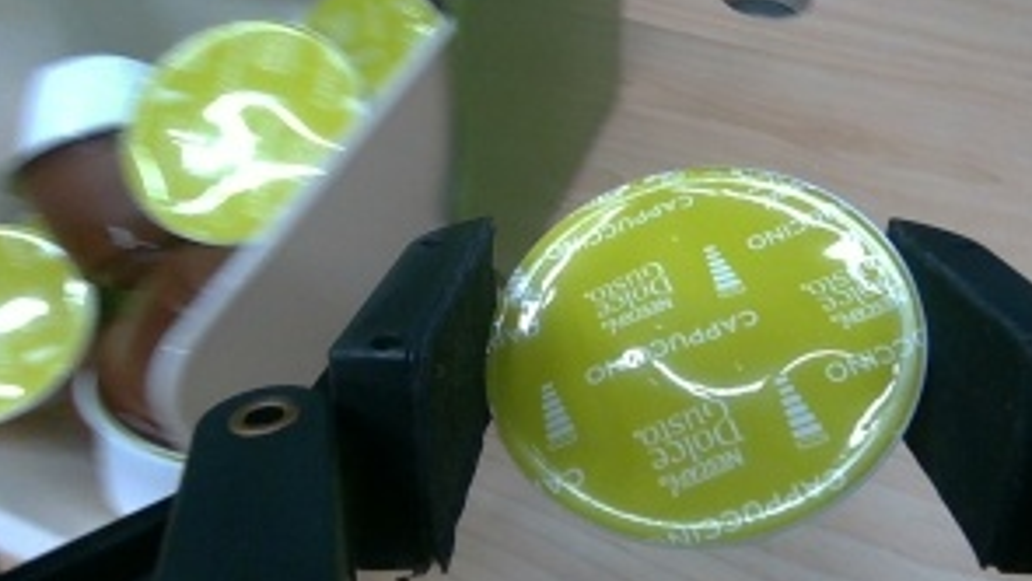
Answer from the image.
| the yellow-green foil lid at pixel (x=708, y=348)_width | 4.6 cm |
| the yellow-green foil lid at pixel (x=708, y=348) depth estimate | 7.8 cm |
